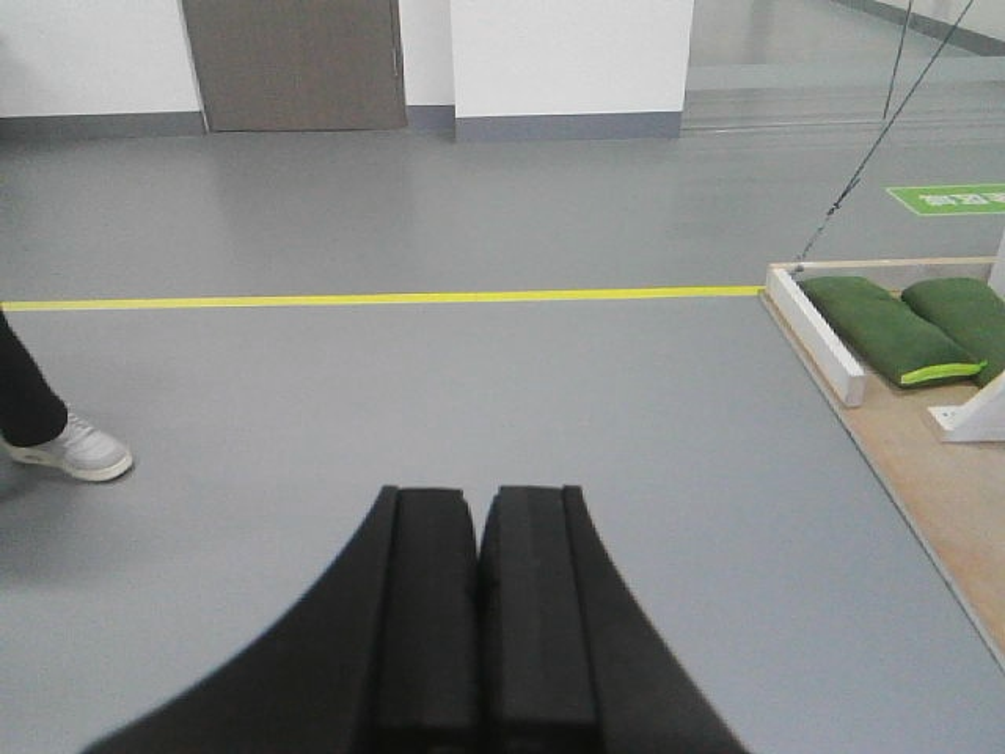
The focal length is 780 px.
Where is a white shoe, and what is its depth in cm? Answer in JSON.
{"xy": [88, 454], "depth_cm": 147.7}
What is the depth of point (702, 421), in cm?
158.0
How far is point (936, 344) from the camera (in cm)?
162.1
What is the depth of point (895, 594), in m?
1.191
